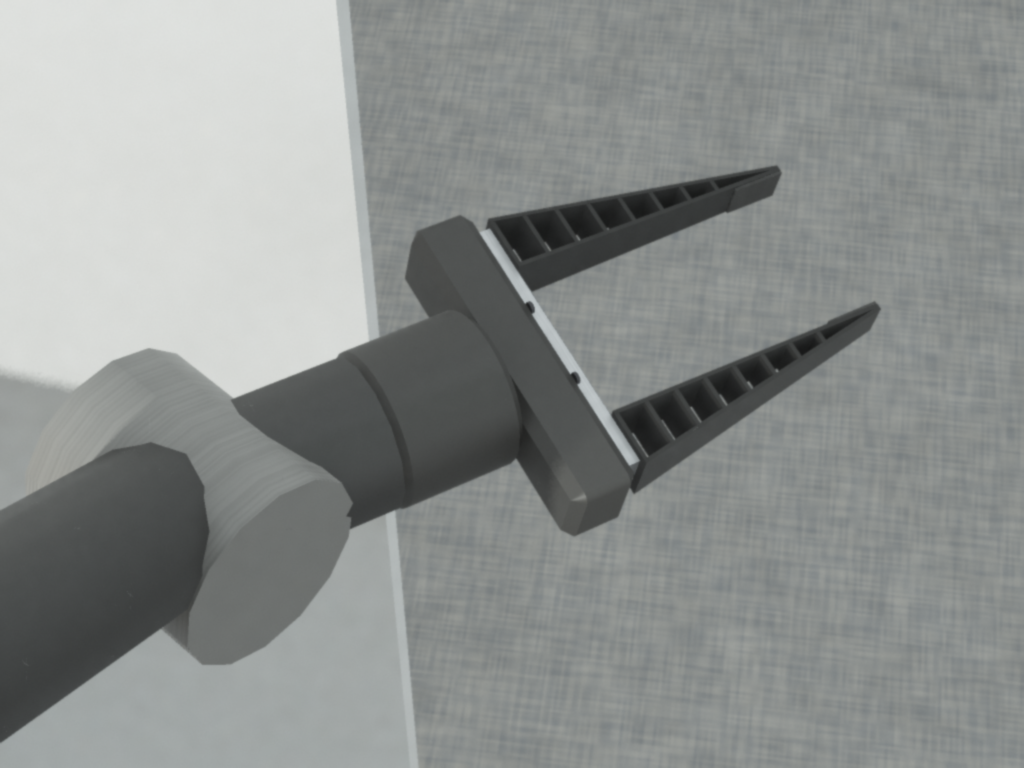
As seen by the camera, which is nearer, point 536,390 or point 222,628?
point 222,628

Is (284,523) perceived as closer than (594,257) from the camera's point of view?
Yes

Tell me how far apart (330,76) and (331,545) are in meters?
0.198

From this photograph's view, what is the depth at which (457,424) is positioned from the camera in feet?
2.594

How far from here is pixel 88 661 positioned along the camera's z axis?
2.195 ft

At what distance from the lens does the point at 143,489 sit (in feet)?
2.356

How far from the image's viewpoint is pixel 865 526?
6.273 feet

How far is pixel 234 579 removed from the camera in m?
0.747

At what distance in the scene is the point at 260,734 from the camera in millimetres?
1321

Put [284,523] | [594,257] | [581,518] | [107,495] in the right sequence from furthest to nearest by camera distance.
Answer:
[594,257], [581,518], [284,523], [107,495]

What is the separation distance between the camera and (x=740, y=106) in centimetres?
221.9

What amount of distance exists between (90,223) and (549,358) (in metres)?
0.253

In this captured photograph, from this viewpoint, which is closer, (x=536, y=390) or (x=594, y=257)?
(x=536, y=390)

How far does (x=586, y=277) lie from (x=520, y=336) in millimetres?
1267

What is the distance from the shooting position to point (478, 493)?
1.937m

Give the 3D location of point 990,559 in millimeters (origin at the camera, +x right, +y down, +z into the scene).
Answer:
(406, 149, 1890)

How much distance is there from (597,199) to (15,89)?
0.797 feet

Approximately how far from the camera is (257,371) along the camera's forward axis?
103.6cm

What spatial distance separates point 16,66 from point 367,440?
0.788 ft

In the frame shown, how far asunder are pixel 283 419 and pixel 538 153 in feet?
4.704

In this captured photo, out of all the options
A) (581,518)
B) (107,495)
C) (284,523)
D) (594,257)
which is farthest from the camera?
(594,257)

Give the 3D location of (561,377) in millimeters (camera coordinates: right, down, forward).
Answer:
(18, -2, 816)

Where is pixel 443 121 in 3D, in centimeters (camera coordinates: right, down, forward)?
(-6.8, -26.0, 221.1)
